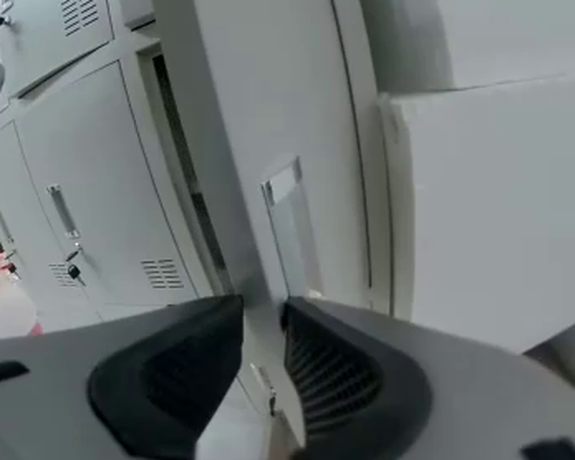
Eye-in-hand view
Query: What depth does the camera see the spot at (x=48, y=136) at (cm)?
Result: 28.8 cm or so.
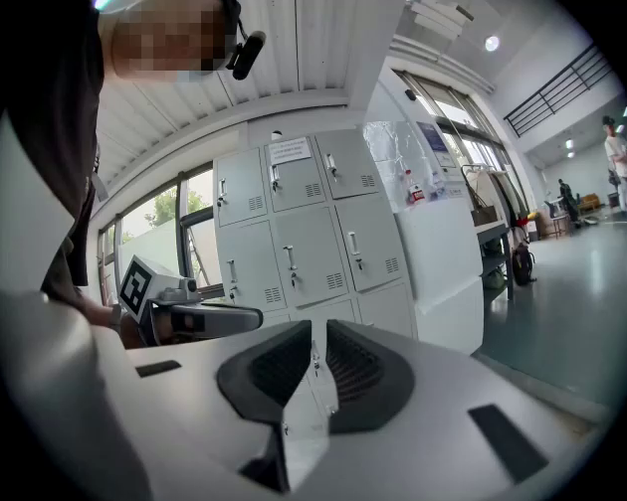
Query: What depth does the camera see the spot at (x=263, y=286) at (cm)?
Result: 66.8 cm or so.
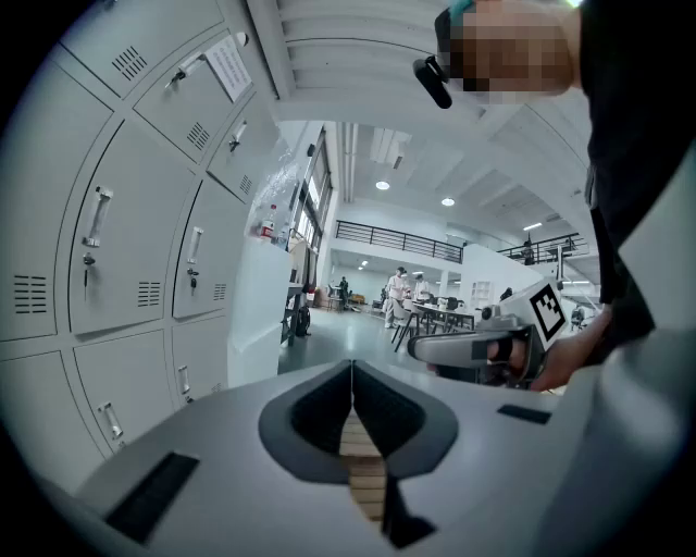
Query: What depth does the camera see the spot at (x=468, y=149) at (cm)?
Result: 311.6 cm or so.
